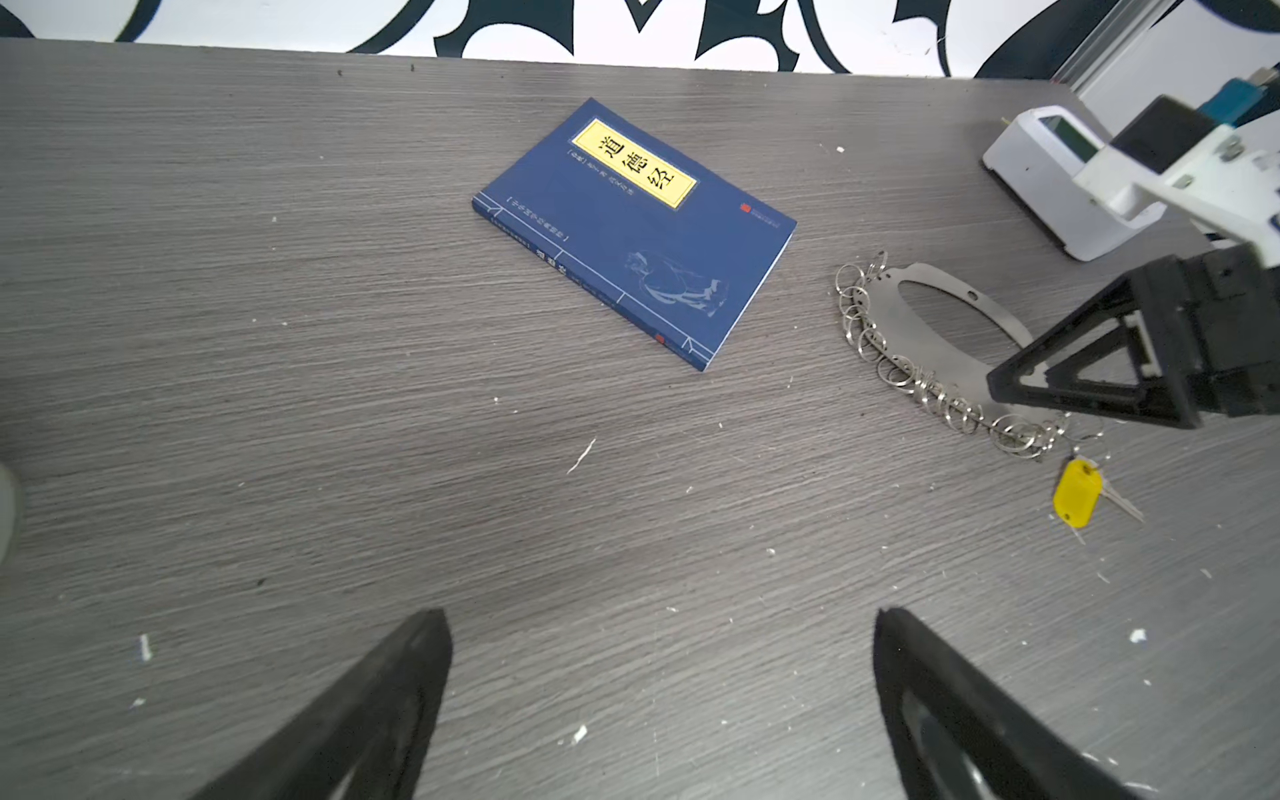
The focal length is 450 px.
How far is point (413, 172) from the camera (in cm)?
30.8
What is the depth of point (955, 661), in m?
0.076
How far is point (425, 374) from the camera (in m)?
0.249
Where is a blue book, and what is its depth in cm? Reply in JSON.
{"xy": [664, 240], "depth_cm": 30.5}
